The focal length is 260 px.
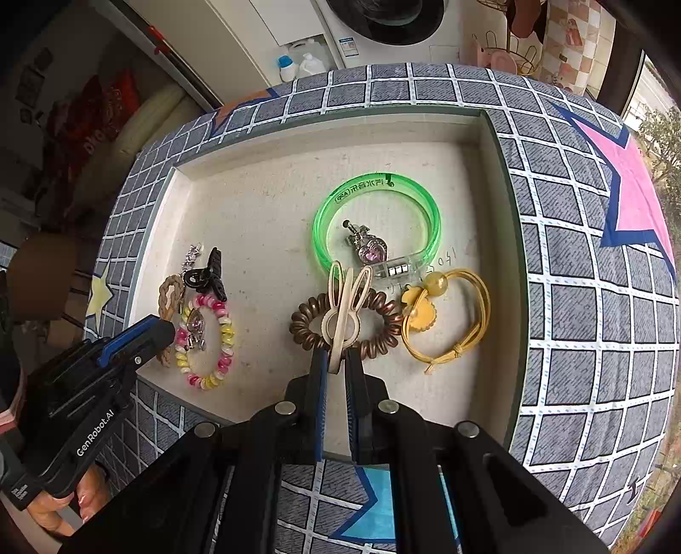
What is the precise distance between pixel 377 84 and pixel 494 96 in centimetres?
11.3

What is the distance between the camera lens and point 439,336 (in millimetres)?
132

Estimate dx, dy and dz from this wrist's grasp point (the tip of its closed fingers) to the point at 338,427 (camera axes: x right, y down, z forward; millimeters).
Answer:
(2, 43, 10)

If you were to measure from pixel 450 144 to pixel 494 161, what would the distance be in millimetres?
46

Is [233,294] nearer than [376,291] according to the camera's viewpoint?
No

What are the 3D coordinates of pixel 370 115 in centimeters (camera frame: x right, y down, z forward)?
(2.6, -12.1, 15.1)

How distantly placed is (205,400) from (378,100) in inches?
11.54

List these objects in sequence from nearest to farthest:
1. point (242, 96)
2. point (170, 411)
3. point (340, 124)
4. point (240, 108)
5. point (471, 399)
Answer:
point (471, 399), point (340, 124), point (170, 411), point (240, 108), point (242, 96)

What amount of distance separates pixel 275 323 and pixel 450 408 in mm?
118

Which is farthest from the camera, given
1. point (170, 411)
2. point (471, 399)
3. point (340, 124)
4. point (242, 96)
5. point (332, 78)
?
point (242, 96)

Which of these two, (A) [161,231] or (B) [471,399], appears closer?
(B) [471,399]

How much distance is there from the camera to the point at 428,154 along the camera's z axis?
0.161m

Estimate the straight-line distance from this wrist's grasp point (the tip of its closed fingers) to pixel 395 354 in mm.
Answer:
34

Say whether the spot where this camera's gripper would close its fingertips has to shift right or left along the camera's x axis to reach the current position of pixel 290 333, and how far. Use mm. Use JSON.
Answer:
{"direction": "left", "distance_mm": 28}

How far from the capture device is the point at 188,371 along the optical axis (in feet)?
0.591

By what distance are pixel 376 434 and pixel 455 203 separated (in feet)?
0.461

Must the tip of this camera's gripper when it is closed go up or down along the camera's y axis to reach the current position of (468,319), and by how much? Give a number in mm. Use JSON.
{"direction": "up", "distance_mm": 21}

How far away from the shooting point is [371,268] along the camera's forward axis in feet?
0.450

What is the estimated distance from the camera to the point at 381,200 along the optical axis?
0.162 meters

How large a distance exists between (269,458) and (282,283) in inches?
5.00

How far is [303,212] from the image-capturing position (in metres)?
0.180

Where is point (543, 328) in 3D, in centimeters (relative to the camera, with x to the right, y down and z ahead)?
(12.2, 2.2, 11.5)

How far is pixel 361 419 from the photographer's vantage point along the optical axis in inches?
2.78

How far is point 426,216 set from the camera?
0.484ft

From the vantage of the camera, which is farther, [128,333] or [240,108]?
[240,108]

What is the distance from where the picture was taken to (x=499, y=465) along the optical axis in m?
0.046

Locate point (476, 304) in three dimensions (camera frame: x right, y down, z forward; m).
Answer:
(0.079, 0.007, 0.129)
